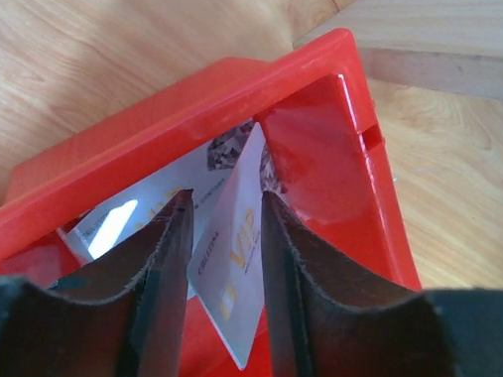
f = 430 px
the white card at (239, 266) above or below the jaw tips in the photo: below
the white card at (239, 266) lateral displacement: 0.2 inches to the right
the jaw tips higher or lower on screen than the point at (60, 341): higher
